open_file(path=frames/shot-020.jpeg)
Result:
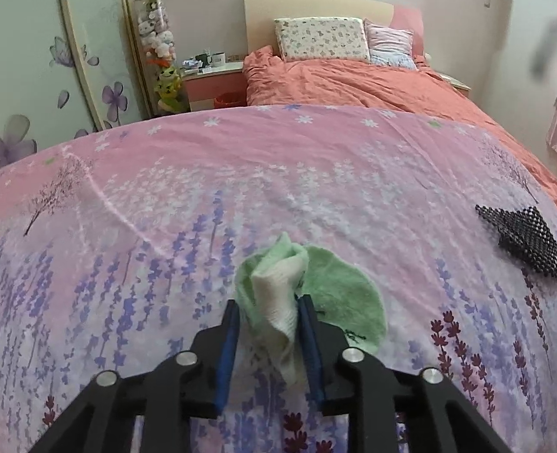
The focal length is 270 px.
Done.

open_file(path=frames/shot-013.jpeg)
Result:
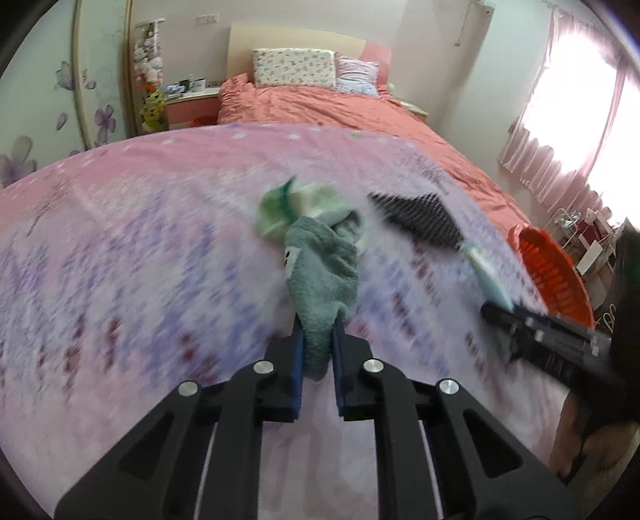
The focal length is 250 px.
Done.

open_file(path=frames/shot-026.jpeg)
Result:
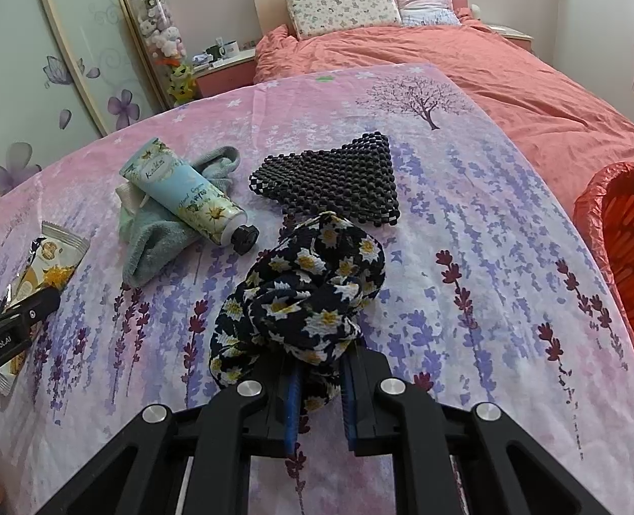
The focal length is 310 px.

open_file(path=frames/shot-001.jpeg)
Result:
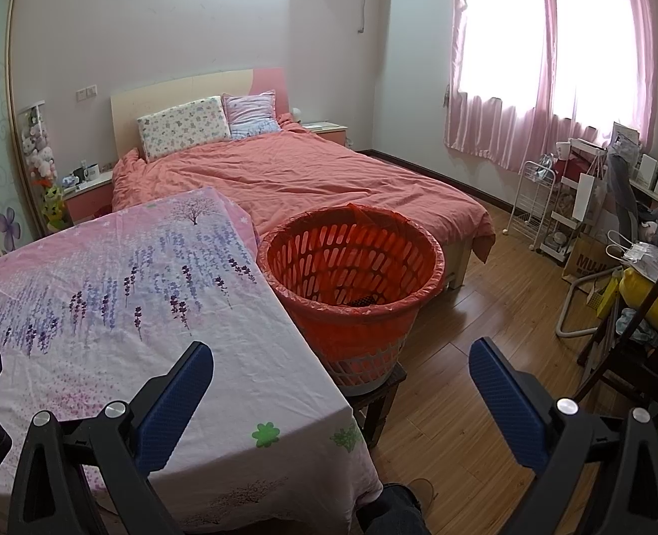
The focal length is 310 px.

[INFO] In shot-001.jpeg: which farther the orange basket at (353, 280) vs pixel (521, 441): orange basket at (353, 280)
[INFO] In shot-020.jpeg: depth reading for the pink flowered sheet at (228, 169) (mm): 213
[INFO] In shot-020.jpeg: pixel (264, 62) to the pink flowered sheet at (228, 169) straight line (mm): 1445
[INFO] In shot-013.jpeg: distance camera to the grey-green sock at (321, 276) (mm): 127
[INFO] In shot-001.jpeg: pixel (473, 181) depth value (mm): 2274
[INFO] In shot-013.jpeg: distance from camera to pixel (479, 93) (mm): 1745
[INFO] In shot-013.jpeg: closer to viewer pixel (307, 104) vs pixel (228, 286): pixel (228, 286)
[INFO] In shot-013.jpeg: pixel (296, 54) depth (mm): 1317
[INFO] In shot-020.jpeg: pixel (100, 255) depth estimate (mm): 153
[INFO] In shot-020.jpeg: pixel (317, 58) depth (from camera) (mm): 1467
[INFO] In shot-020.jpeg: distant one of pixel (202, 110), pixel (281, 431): pixel (202, 110)
